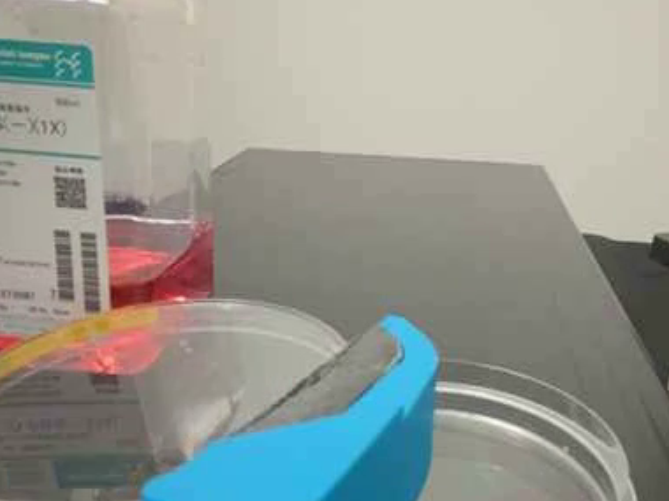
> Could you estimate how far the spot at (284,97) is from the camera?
110.0 cm
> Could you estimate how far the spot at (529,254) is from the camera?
39.0 cm
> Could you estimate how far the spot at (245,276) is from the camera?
34.8 cm
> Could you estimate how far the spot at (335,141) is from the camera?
110.4 cm
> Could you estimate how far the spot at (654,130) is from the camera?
100.5 cm
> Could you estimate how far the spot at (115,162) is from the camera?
23.5 cm
